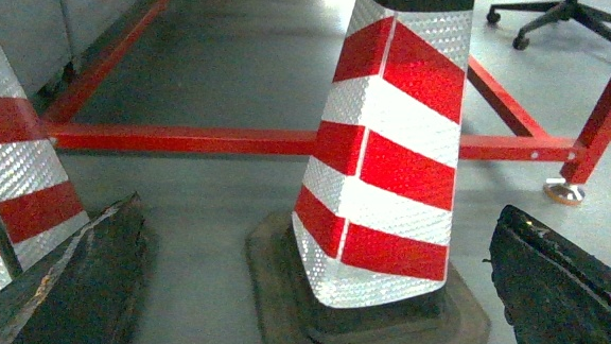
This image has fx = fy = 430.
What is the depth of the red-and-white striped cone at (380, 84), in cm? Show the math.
Actual size ≈ 16.0 cm
Edge pixels: (333, 79), (463, 93)
Size in pixels = √((463 − 333)² + (93 − 79)²) = 131 px
Distance = focal length × actual size ÷ size in pixels = 430 × 16.0 ÷ 131 = 52.5 cm
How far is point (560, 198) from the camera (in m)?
0.956
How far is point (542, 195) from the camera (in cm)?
97.1
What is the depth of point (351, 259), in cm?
56.9
